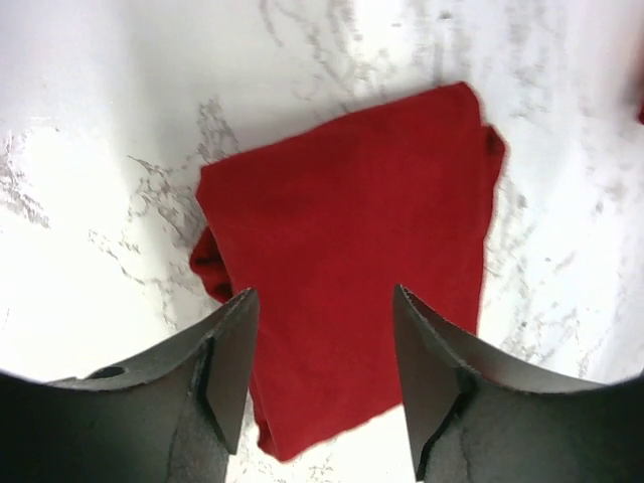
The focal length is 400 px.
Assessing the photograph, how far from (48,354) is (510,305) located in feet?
1.32

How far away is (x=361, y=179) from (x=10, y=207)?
180 mm

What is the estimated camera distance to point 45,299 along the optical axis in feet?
0.71

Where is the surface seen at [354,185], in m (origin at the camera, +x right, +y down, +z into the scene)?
(0.016, -0.033, 0.226)

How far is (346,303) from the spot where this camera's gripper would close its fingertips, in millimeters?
113

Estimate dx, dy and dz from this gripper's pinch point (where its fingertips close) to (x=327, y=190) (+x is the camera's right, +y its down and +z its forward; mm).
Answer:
(2, -48, 69)

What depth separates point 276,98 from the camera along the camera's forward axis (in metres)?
0.22

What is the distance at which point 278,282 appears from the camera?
225mm

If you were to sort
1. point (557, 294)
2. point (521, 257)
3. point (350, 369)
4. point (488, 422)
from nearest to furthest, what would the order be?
point (488, 422) → point (350, 369) → point (521, 257) → point (557, 294)

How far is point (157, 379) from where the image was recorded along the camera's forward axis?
0.203ft

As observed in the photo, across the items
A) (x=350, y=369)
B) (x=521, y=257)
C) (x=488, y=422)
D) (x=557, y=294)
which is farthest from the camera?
(x=557, y=294)

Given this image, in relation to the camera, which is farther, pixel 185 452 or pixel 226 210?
pixel 226 210

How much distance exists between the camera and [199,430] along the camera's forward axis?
0.08 metres

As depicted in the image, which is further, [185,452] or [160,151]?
[160,151]

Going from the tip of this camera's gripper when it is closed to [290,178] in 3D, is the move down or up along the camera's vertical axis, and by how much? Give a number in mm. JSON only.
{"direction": "up", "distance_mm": 52}

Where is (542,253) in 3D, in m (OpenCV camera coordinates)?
(0.221, 0.010, 0.401)

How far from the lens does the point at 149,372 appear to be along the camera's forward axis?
0.07 m

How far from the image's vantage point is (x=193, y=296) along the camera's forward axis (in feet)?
0.83

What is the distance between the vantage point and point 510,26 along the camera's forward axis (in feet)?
0.90

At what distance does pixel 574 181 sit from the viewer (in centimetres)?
37.6

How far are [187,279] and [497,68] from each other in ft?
0.85

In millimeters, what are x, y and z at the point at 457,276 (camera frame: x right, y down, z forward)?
(101, 26, 306)

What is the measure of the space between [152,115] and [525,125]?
0.914 ft

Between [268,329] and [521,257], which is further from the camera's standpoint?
[521,257]

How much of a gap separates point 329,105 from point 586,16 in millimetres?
224

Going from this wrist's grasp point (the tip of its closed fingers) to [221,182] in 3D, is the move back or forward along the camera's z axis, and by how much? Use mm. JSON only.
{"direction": "forward", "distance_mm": 44}

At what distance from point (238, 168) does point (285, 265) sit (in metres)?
0.06
